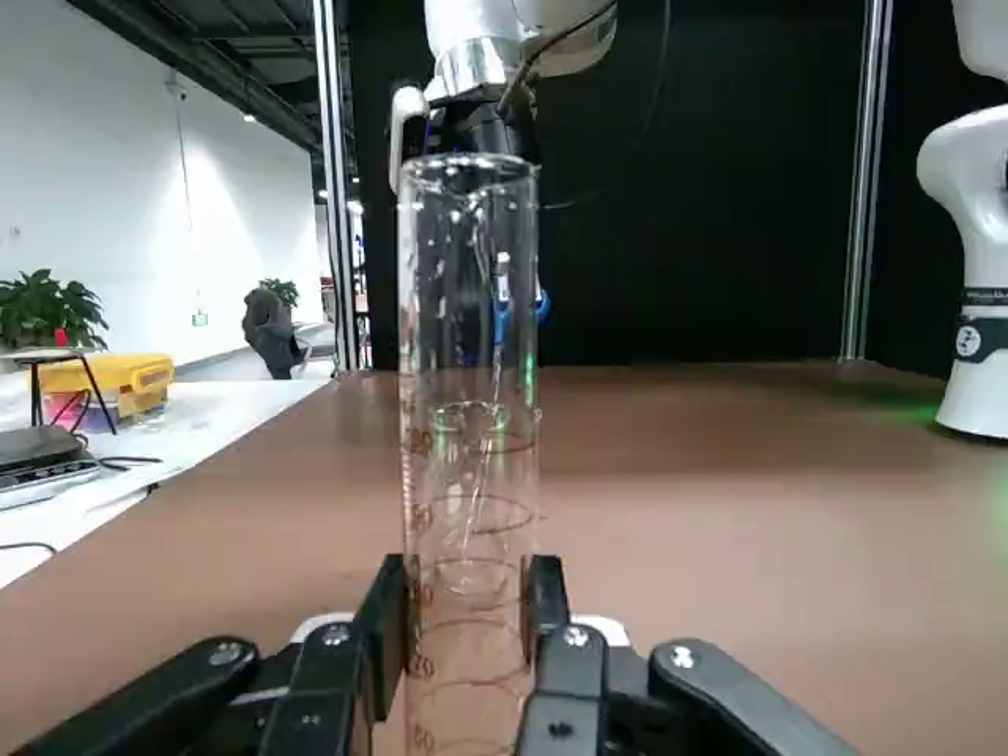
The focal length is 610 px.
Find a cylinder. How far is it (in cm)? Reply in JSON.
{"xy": [466, 205], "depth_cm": 12.6}
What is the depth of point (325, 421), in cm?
92.0
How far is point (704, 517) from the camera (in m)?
0.535
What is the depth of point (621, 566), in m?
0.452
